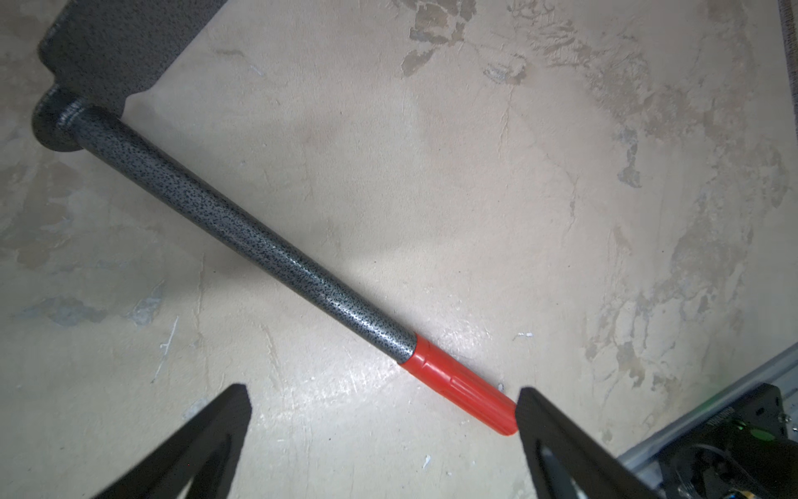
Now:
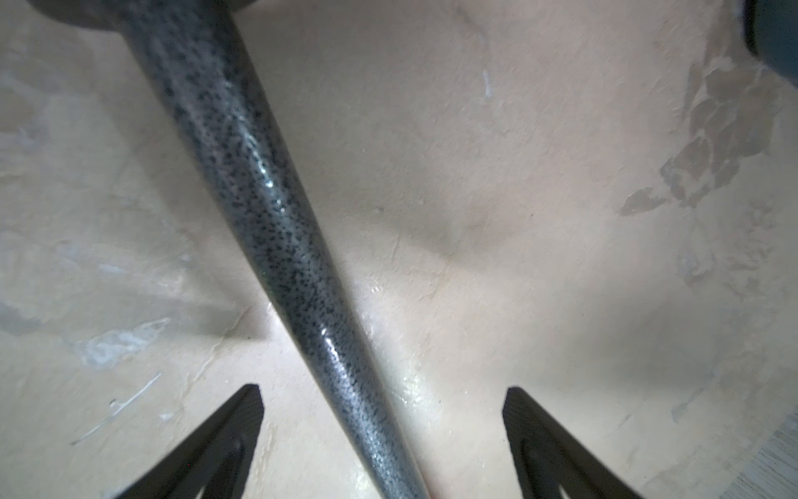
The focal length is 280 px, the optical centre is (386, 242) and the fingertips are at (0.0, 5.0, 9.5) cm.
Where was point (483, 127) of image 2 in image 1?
[271, 89]
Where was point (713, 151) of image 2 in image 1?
[440, 5]
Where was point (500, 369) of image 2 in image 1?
[404, 217]
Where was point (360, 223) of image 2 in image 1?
[236, 175]
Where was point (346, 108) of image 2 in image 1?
[192, 126]
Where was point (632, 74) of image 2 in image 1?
[340, 10]
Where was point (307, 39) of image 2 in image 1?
[157, 109]
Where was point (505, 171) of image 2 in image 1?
[302, 101]
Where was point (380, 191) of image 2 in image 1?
[236, 153]
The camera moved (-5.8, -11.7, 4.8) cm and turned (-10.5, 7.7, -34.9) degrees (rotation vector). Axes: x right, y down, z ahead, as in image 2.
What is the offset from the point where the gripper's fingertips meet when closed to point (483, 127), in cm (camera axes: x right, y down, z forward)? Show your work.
Match in image 1: (271, 89)
Lens distortion: small
With the camera's turn undone = (271, 89) rotated by (10.5, -7.7, 34.9) degrees = (356, -54)
Shift in y = -54 - 127 = -181 px
Pixels from centre = -54 - 242 = -296 px
Depth = (focal length * move down - pixels from centre * move ahead) / shift = (280 * (-11.7) - (-296) * 4.8) / (-181) = (-3276 - (-1420.8)) / (-181) = -1855.2 / (-181) = 10.2 cm
Right of the camera ~ 3.6 cm
Down from the camera ~ -4.0 cm
Offset = (right, down, depth) - fingertips = (3.6, -4.0, 10.2) - (0.0, 5.0, 9.5) = (3.6, -9.0, 0.7) cm
Between the fingers? no
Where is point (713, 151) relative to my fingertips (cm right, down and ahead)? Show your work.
Match in image 1: (440, 5)
Lens distortion: small, but non-square pixels can throw off triangulation
Depth ~ 15.2 cm
Right of the camera ~ 17.9 cm
Down from the camera ~ -4.7 cm
Offset = (right, down, depth) - fingertips = (17.9, -4.7, 15.2) - (0.0, 5.0, 9.5) = (17.9, -9.7, 5.7) cm
Between the fingers? no
